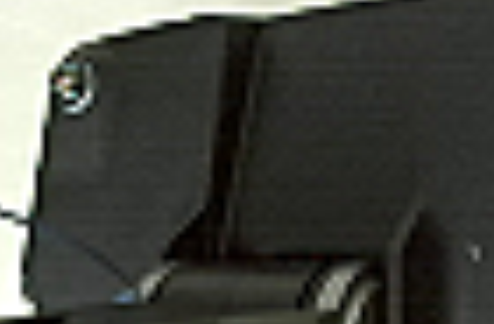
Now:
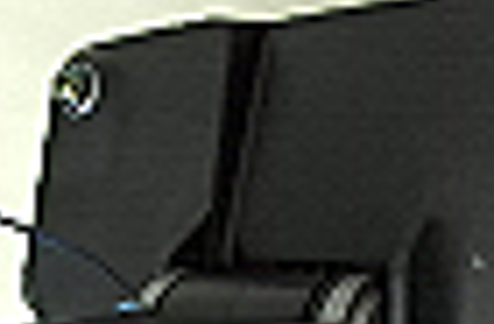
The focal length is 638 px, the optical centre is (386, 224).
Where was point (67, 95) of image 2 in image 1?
[65, 88]
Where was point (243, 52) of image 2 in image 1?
[238, 48]
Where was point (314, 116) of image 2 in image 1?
[310, 109]
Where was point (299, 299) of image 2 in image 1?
[293, 291]
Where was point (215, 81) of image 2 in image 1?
[212, 74]
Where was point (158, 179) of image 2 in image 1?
[157, 173]
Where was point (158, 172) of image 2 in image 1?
[157, 166]
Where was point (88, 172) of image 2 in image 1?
[87, 166]
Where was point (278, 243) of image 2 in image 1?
[276, 235]
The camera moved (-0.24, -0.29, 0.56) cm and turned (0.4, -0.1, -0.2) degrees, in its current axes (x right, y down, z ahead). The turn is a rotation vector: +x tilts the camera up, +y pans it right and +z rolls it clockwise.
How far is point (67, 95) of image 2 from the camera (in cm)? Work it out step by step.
Match in image 1: (65, 88)
Lens distortion: small
Without the rotation = (65, 88) rotated by (-0.4, 0.1, 0.2) degrees = (67, 92)
Shift in y = 92 - 95 = -3 px, too small to triangulate
Estimated depth ≈ 62.4 cm
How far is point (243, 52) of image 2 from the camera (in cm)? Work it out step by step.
Match in image 1: (238, 48)
Lens distortion: small
Without the rotation = (238, 48) rotated by (-0.4, 0.1, 0.2) degrees = (240, 52)
Shift in x = 240 - 243 = -3 px, too small to triangulate
Estimated depth ≈ 58.3 cm
